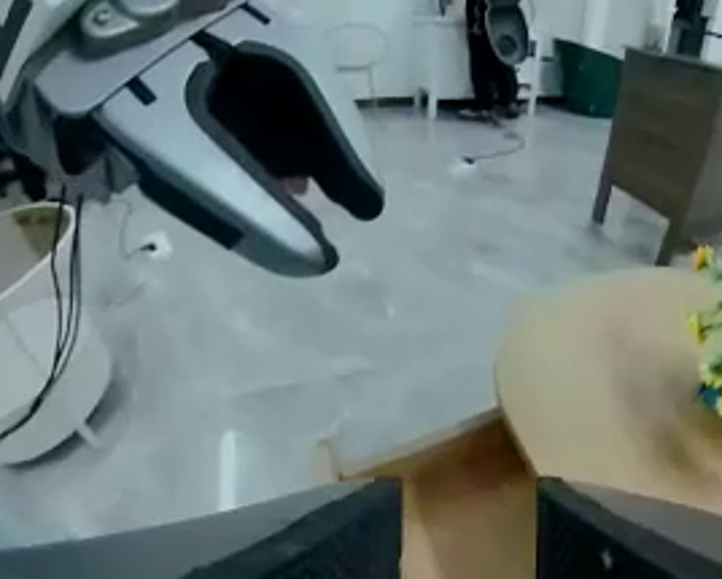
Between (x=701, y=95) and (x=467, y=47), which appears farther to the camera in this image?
(x=467, y=47)

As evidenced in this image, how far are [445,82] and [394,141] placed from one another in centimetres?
93.2

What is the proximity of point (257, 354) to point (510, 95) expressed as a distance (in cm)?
292.8

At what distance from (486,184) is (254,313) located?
1343 millimetres

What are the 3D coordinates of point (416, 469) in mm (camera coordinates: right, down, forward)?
(58, 210, 448)

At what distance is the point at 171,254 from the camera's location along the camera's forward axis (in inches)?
64.50

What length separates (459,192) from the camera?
1.913 metres

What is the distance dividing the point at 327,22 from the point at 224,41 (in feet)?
11.504

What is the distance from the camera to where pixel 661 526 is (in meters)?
0.063

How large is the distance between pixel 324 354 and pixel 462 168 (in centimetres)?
150.6

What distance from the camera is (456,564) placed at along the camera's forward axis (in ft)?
1.231

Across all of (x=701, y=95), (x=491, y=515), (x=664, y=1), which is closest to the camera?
(x=491, y=515)

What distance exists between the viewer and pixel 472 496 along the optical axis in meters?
0.427

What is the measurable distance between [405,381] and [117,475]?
0.722m

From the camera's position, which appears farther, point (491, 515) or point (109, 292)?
point (109, 292)

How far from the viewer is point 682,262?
1256 mm

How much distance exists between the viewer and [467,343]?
1085 millimetres

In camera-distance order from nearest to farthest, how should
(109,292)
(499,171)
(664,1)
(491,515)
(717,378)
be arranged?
1. (717,378)
2. (491,515)
3. (109,292)
4. (499,171)
5. (664,1)

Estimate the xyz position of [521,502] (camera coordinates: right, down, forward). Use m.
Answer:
(0.173, 0.246, 0.407)

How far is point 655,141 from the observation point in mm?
1143

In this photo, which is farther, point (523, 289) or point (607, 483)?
point (523, 289)

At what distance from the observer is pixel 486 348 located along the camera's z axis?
1059 mm

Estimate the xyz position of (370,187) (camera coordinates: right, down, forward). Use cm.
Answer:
(0.3, -4.3, 17.1)
